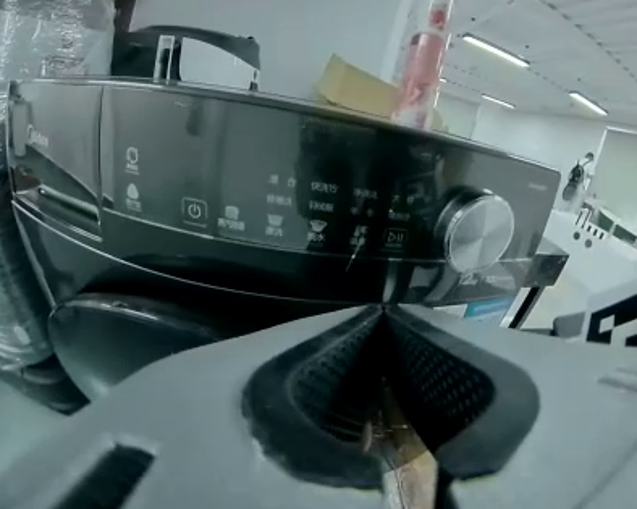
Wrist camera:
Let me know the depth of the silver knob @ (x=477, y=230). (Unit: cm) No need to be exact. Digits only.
15
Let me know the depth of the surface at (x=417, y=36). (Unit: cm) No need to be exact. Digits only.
19
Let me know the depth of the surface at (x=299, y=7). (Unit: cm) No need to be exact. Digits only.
98
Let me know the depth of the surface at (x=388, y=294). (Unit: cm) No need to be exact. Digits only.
19
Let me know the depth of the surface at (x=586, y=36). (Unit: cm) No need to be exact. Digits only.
91
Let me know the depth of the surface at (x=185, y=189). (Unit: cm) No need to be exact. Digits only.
16
